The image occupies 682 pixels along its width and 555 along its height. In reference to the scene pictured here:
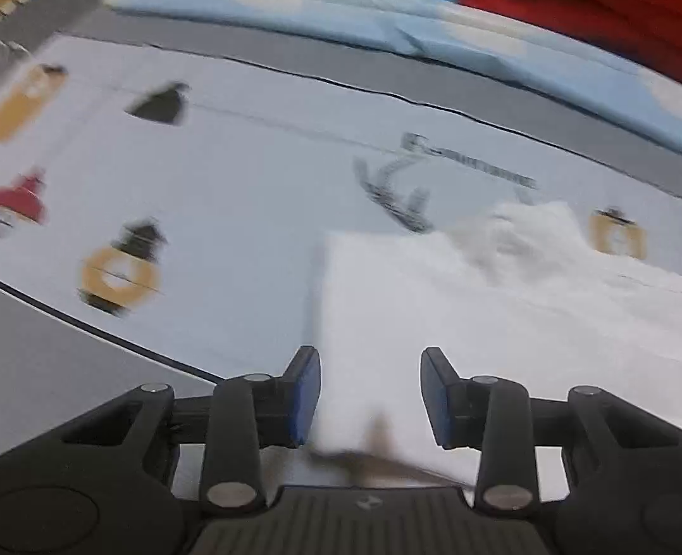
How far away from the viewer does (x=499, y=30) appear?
53.5 cm

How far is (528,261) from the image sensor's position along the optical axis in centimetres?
35.8

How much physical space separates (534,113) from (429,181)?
0.624 ft

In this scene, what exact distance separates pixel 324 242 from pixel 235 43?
300mm

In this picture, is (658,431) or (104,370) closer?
(658,431)

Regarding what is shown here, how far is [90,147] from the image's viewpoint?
0.374 metres

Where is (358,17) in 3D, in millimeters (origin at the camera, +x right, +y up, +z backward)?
(18, 317, -516)

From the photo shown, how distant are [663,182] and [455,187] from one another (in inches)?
10.94

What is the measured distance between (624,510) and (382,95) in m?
0.457

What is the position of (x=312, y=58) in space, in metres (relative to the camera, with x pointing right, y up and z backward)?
(-0.035, 0.240, -0.481)

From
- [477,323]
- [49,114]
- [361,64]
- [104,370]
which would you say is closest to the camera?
[104,370]

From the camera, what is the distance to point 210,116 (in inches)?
16.15

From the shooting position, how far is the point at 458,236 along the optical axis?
1.194 feet

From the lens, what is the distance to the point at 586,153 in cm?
44.7

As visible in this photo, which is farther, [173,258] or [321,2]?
[321,2]

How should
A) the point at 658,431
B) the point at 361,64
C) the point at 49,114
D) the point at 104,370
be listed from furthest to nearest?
the point at 361,64, the point at 49,114, the point at 104,370, the point at 658,431

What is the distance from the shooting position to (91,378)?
0.270m

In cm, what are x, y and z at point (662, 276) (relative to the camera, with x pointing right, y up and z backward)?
(29.8, -0.4, -36.5)

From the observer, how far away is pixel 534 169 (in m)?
0.420

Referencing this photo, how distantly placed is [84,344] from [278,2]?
1.548 feet

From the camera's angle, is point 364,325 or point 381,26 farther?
point 381,26

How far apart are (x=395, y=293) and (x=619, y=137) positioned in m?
0.373

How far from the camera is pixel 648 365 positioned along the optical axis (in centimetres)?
31.4
